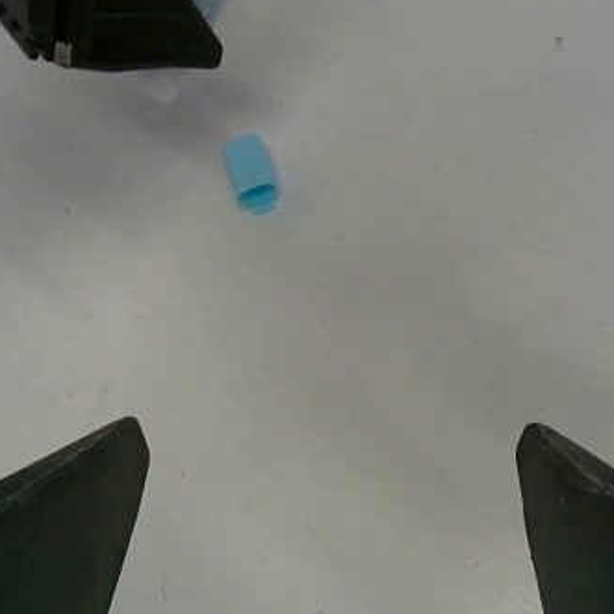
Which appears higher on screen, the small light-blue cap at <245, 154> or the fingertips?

In the image, the small light-blue cap at <245, 154> appears higher than the fingertips.

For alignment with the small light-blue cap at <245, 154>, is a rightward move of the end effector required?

no

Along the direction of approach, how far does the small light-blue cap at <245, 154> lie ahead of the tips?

The small light-blue cap at <245, 154>: 26.6 cm.

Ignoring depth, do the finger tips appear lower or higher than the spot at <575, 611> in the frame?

The finger tips are higher in the frame.

